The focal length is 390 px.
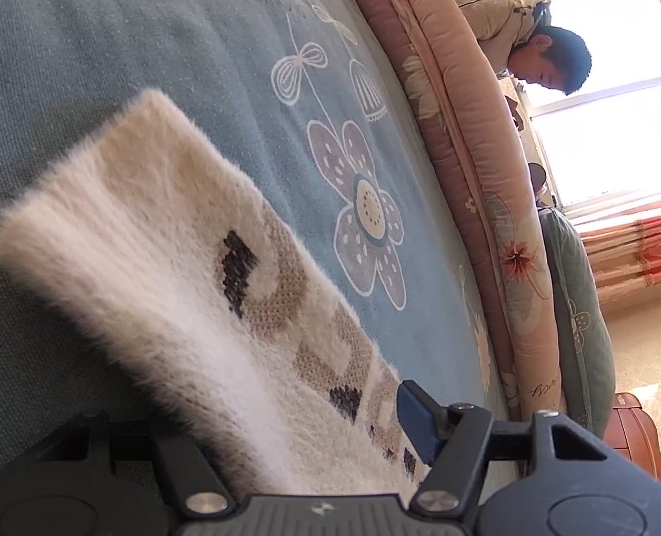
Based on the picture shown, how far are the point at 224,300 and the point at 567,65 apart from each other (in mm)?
1143

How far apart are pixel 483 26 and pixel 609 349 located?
3.064 feet

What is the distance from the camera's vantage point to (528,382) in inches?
31.37

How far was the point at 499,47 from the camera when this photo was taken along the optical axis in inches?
34.49

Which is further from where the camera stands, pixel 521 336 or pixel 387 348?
pixel 521 336

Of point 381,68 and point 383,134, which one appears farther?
point 381,68

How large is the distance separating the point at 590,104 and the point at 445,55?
1844 millimetres

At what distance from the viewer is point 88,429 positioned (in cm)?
7.3

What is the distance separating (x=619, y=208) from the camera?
1862 millimetres

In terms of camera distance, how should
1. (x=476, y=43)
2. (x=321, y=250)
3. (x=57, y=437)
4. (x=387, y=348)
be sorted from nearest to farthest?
(x=57, y=437)
(x=321, y=250)
(x=387, y=348)
(x=476, y=43)

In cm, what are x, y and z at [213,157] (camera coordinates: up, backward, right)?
(4.1, -13.5, -4.2)

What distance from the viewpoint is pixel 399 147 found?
465mm

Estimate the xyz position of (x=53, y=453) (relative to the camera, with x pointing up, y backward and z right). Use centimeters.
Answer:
(-4.1, -6.5, -6.3)

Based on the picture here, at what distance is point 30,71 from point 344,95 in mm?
293

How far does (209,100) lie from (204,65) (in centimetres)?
2.1

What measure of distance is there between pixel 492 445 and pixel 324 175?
0.20 meters

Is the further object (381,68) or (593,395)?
(593,395)

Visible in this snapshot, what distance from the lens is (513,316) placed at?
76.9 centimetres

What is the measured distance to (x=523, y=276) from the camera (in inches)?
28.59

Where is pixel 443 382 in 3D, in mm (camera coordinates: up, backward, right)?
(-112, -363, 112)

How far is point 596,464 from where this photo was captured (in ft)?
0.19

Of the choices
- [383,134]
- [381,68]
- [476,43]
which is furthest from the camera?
[476,43]

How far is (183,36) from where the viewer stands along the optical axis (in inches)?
5.98
